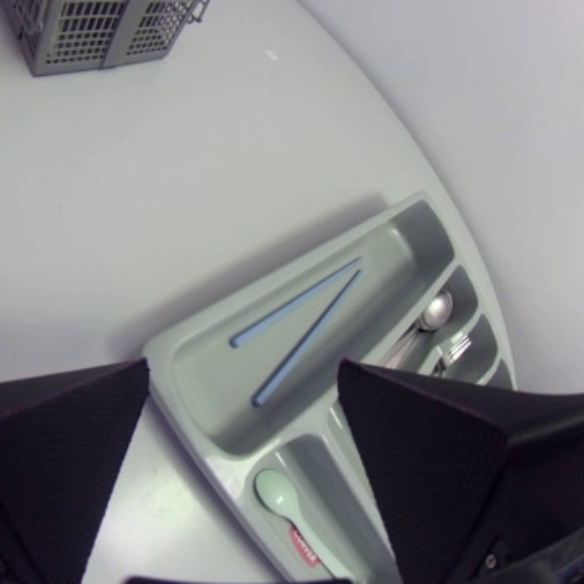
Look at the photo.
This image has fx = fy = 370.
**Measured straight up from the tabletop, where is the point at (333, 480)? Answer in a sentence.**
Its height is 3.0 cm.

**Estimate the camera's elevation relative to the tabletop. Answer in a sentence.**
The camera is at 21.5 cm.

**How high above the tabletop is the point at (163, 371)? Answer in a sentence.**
It's 3.3 cm up.

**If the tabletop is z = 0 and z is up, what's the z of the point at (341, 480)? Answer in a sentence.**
Its height is 3.7 cm.

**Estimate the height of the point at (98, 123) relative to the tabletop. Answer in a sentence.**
Its height is 0.0 cm.

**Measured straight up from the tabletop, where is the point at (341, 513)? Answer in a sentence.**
It's 2.0 cm up.

